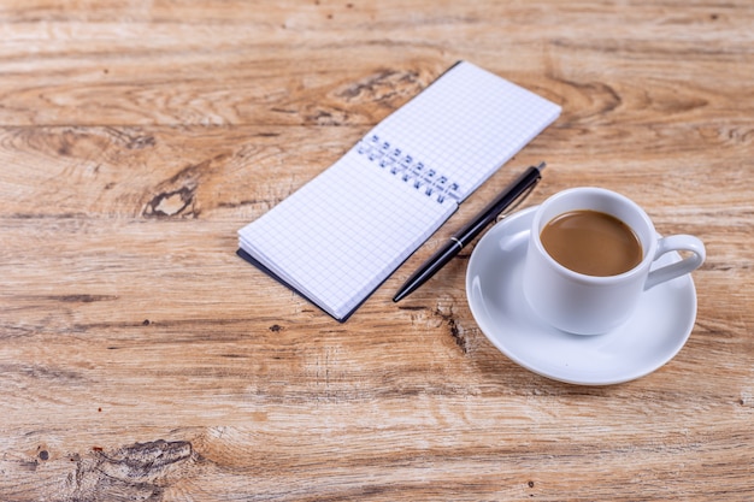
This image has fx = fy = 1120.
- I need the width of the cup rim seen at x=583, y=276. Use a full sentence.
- Edge to edge, the cup rim seen at x=583, y=276 spans 6.5 cm.
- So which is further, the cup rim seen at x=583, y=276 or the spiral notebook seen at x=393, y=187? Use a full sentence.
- Of the pair the cup rim seen at x=583, y=276 and the spiral notebook seen at x=393, y=187, the one farther out is the spiral notebook.
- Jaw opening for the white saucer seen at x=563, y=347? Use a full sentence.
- Measured across, the white saucer seen at x=563, y=347 comes to 12.0 cm.
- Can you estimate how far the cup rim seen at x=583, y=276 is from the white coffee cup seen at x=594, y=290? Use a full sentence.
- From the white coffee cup seen at x=594, y=290 to the cup rim seen at x=583, y=276 it is 1.0 cm.
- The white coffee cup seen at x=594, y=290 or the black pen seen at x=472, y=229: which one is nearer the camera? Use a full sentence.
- In this photo, of the white coffee cup seen at x=594, y=290 and the black pen seen at x=472, y=229, the one closer to the camera is the white coffee cup.
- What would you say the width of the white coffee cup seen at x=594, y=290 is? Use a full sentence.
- The real-world width of the white coffee cup seen at x=594, y=290 is close to 7.5 cm.
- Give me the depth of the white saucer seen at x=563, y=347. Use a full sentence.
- The white saucer seen at x=563, y=347 appears at a camera distance of 60.0 cm.
